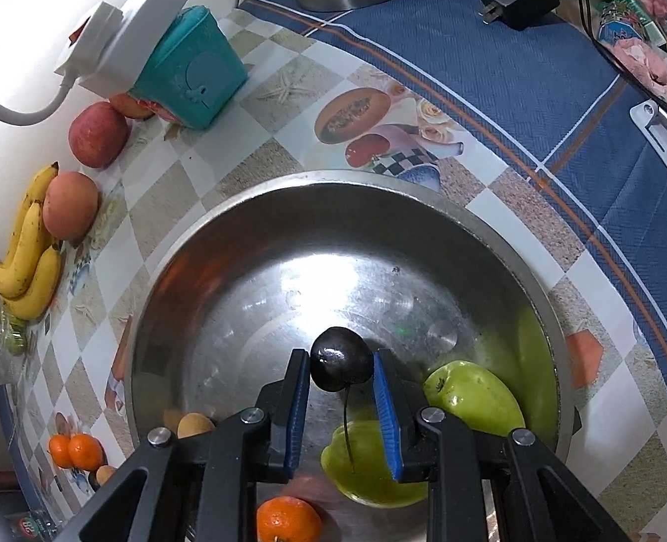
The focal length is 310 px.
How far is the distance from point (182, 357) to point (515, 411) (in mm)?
181

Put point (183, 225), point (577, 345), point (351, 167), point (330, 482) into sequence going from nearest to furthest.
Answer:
point (577, 345), point (330, 482), point (351, 167), point (183, 225)

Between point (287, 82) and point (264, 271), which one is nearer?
point (264, 271)

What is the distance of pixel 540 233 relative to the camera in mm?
129

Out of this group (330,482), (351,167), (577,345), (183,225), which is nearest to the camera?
(577,345)

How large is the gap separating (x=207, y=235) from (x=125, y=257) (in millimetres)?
122

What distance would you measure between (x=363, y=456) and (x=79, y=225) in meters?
0.320

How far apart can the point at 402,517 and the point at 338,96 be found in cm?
25.8

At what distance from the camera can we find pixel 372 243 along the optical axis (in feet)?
0.487

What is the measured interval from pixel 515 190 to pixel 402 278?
0.079 m

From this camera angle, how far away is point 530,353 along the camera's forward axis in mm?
103

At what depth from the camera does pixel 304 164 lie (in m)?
0.176

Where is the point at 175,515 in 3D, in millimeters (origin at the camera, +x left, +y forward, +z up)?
(37, 47, -57)

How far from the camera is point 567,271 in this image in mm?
121

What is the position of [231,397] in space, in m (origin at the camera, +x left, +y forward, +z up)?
(0.060, 0.161, -0.074)

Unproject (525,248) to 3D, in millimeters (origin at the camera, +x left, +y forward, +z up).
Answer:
(-96, 130, 12)

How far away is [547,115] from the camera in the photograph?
13.9 cm

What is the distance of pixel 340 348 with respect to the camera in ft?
0.385

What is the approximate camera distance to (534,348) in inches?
3.95

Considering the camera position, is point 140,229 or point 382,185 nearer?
point 382,185

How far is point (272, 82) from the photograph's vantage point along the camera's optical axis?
0.206 metres

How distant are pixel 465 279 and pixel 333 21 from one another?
25.2 cm

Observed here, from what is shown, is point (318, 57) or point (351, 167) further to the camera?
point (318, 57)
